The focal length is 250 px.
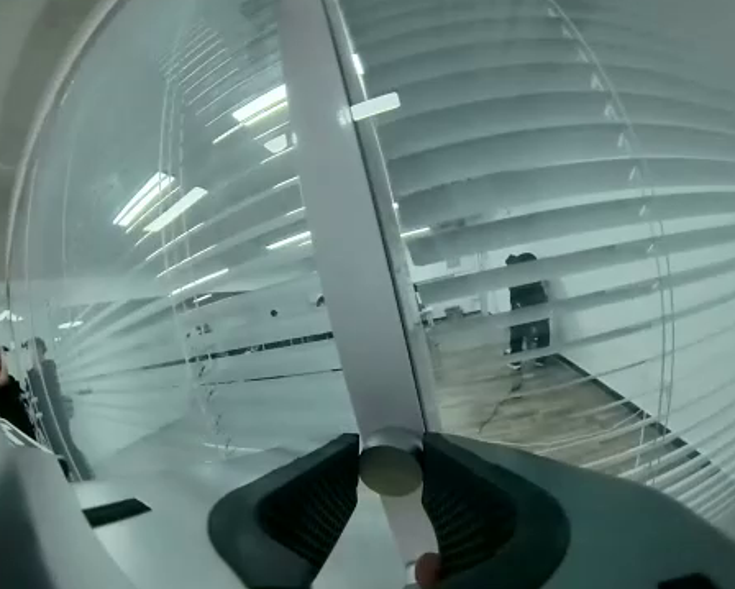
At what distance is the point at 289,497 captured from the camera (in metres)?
0.060

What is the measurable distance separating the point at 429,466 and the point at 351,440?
3.5 cm

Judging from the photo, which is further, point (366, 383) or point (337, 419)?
point (337, 419)

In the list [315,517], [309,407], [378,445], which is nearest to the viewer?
[315,517]

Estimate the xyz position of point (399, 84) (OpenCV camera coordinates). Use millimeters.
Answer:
(16, -124, 122)

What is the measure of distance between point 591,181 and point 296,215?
18.2 cm

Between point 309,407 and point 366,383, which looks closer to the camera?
point 366,383

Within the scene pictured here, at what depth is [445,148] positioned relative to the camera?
4.74 inches

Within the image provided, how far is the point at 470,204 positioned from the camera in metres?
0.120

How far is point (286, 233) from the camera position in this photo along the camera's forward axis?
0.541 ft

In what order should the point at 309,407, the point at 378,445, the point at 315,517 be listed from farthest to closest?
the point at 309,407 > the point at 378,445 > the point at 315,517

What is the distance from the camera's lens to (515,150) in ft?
0.363

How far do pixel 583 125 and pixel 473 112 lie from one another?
0.218 feet

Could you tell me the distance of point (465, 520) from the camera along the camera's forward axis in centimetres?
6.0

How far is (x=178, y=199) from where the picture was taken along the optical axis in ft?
0.624

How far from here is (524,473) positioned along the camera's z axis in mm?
53

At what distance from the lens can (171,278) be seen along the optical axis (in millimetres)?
199

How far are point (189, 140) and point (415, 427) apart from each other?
11.19 inches

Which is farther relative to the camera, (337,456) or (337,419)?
(337,419)

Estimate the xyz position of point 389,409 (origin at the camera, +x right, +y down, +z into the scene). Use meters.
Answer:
(0.010, 0.053, 0.106)

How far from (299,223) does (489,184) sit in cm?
11.8

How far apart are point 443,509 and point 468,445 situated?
28 mm

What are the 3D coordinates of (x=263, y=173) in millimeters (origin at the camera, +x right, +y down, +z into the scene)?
(-75, -87, 166)
